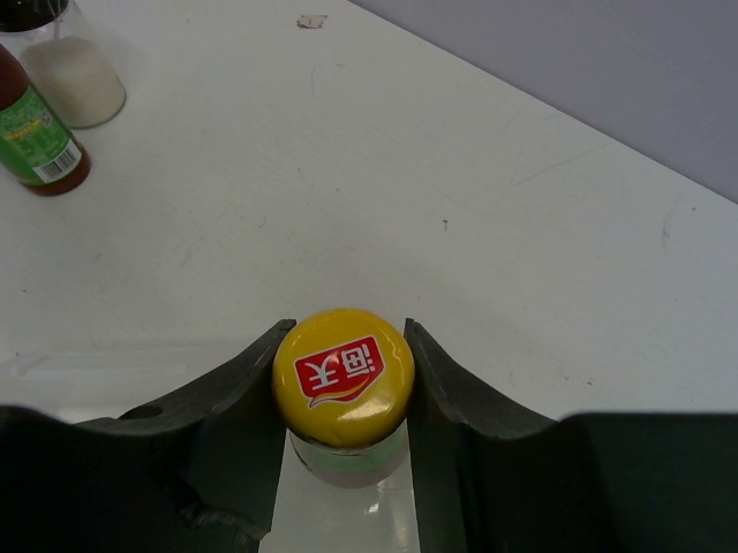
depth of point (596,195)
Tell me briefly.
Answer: Looks like 36.7 cm.
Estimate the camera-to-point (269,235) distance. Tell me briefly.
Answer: Its depth is about 34.0 cm.
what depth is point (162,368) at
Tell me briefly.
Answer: Its depth is about 25.1 cm.
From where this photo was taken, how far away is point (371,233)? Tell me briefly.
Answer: The camera is 34.4 cm from point (371,233).
